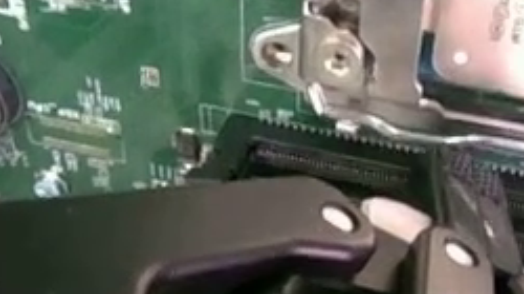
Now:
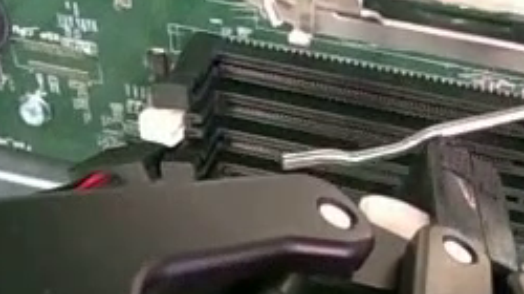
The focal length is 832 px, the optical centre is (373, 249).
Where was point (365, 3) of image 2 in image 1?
[425, 93]
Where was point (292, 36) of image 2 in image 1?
[339, 123]
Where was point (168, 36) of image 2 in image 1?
[199, 117]
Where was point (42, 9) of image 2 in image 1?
[61, 86]
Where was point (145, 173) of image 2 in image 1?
hidden
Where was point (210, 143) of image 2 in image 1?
hidden
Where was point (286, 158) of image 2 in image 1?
hidden
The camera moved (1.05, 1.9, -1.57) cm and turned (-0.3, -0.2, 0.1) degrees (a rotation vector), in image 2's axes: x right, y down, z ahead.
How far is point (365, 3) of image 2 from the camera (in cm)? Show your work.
Match in image 1: (425, 93)
Lens distortion: small
With the camera's turn undone = (425, 93) rotated by (0.3, 0.2, -0.1) degrees = (428, 88)
Disparity in y = 88 - 3 = 85 px
Pixels from centre = 88 - 249 = -161 px
Depth = (focal length * move down - pixels from centre * move ahead) / disparity = (832 * 1.9 - (-161) * (-1.57)) / 85 = (1580.8 - 252.77) / 85 = 1328.03 / 85 = 15.6 cm
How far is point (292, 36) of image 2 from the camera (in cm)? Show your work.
Match in image 1: (339, 123)
Lens distortion: small
With the camera's turn undone = (339, 123) rotated by (0.3, 0.2, -0.1) degrees = (342, 119)
Disparity in y = 119 - 36 = 83 px
Pixels from centre = 119 - 249 = -130 px
Depth = (focal length * move down - pixels from centre * move ahead) / disparity = (832 * 1.9 - (-130) * (-1.57)) / 83 = (1580.8 - 204.1) / 83 = 1376.7 / 83 = 16.6 cm
